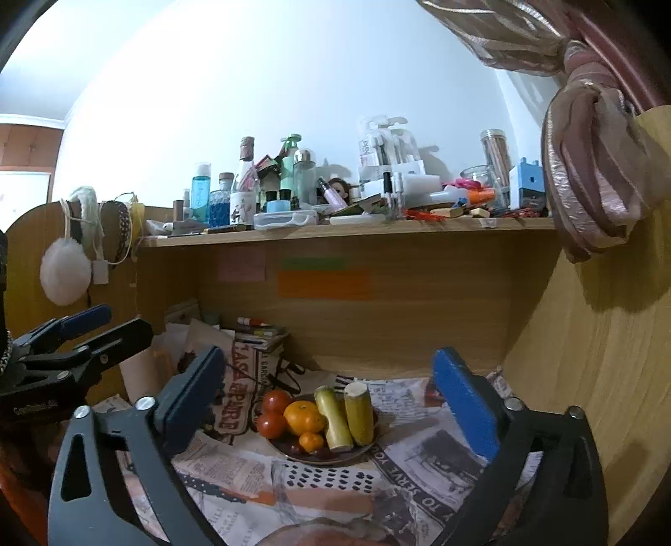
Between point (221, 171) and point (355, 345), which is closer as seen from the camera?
point (355, 345)

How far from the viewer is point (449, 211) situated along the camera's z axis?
27.6 centimetres

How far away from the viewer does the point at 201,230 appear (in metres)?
0.437

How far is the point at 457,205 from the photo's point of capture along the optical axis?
297 mm

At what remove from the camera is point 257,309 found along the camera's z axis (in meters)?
0.616

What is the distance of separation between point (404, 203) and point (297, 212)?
0.139 metres

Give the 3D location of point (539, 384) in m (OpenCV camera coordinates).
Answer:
(0.333, 0.168, 0.280)

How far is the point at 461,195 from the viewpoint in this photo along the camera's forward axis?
0.308 meters

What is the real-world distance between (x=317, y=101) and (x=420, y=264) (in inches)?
17.85

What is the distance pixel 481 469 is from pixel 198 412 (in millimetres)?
393

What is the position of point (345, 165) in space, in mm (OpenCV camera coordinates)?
(38, -245, 529)

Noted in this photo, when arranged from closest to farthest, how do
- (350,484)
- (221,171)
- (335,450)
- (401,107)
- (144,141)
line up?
(350,484)
(335,450)
(401,107)
(221,171)
(144,141)

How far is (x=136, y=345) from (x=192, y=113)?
0.824 m

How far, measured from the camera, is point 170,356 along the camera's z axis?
475 mm

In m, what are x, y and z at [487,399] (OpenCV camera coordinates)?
(0.054, 0.041, 0.068)

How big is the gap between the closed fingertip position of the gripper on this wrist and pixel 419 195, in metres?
0.279

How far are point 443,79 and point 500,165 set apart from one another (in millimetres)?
275

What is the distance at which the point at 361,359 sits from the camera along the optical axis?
1.830ft

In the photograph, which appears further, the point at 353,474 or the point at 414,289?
the point at 414,289

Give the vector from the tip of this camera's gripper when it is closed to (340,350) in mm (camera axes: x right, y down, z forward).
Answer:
(27, 126, 440)

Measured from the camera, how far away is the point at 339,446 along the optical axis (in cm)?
31.9

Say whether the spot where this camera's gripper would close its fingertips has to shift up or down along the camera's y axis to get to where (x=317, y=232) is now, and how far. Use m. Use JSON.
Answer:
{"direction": "up", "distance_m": 0.094}

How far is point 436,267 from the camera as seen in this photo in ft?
1.608

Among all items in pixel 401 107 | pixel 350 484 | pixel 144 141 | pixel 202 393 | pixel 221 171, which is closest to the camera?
pixel 202 393

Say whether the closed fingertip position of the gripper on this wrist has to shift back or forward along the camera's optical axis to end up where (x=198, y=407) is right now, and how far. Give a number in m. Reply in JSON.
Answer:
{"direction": "back", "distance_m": 0.055}

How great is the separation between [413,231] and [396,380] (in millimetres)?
378

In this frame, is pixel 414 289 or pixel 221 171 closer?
pixel 414 289
